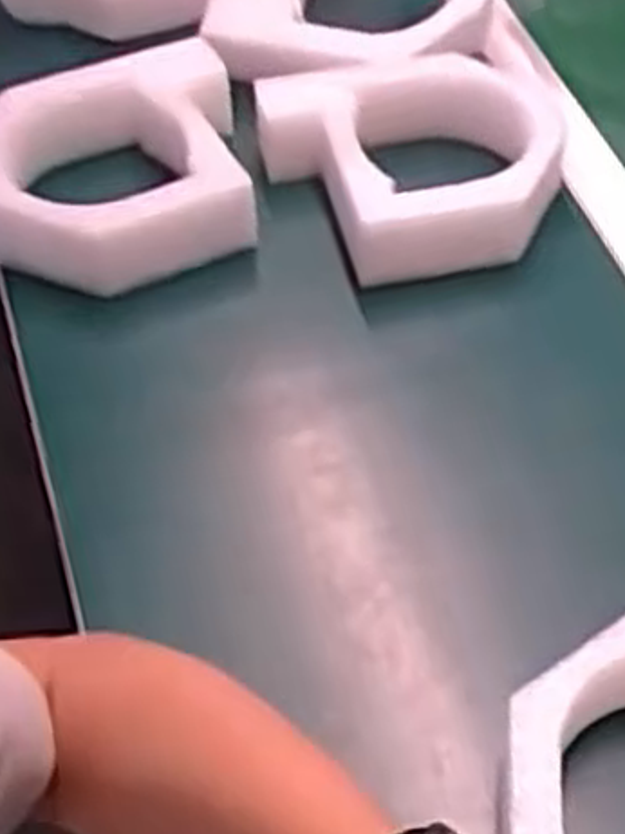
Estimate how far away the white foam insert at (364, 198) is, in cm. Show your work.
Opposite edges: (264, 169), (562, 169)
Physical size ≈ 17.9 cm
Size in the image = 562 - 264 = 298 px
Focal length ≈ 1340 px
Depth = focal length * physical size / size in the image = 1340 * 17.9 / 298 = 80.5 cm
